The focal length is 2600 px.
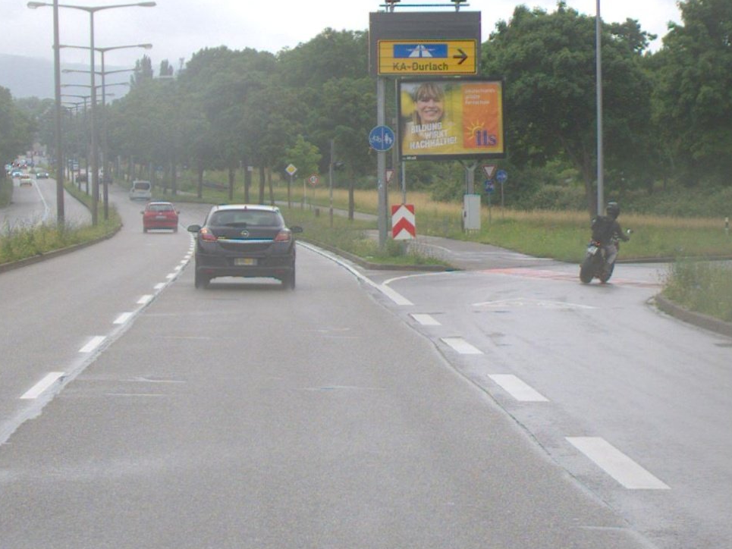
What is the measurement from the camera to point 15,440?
15.4 metres

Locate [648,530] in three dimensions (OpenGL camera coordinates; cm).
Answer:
(127, -114, -1176)

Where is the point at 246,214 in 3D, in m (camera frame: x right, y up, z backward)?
(-1.96, 0.97, -42.46)

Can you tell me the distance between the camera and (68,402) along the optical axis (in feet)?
58.7

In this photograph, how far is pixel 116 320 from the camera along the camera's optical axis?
29.0 metres

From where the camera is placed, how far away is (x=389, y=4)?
60.4 metres

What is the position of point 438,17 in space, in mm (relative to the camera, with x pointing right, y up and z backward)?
(1580, 5591, -56935)

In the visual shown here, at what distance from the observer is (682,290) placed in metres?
39.9

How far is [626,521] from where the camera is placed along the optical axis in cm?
1225

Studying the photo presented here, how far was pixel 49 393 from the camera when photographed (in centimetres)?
1869

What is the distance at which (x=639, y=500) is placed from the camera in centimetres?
1282

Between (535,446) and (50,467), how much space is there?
3.19 m

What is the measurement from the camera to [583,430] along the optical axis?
1668cm
